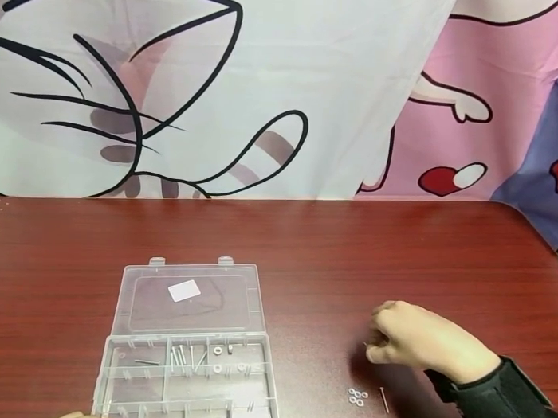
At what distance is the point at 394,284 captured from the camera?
587mm

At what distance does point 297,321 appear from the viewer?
52.1 cm

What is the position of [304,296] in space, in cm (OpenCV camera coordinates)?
(3.6, 14.2, 55.3)

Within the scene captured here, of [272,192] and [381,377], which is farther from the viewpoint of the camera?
[272,192]

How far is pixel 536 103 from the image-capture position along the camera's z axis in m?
0.602

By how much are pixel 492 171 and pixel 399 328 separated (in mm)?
463

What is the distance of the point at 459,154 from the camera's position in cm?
69.7

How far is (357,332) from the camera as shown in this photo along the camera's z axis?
1.707 ft

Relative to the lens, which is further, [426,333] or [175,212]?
[175,212]

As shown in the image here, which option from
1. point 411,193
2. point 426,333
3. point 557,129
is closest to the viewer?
point 426,333

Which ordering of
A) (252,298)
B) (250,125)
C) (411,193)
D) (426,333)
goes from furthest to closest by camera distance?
(411,193) → (250,125) → (252,298) → (426,333)

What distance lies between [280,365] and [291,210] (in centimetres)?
33.5

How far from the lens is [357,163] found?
0.675 meters

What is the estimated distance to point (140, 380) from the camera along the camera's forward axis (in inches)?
16.64

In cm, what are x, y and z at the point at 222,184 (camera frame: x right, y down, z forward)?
(-10.2, -4.7, 66.7)

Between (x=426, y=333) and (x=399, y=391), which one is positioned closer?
(x=426, y=333)

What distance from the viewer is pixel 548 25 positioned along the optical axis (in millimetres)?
517

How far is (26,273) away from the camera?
1.642 feet

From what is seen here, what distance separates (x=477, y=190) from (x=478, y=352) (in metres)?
0.472

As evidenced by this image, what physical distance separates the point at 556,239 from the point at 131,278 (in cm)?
69.9

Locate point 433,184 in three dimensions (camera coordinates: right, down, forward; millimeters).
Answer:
(274, -47, 731)

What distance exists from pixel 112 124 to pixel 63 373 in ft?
1.244

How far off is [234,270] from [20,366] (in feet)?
0.997
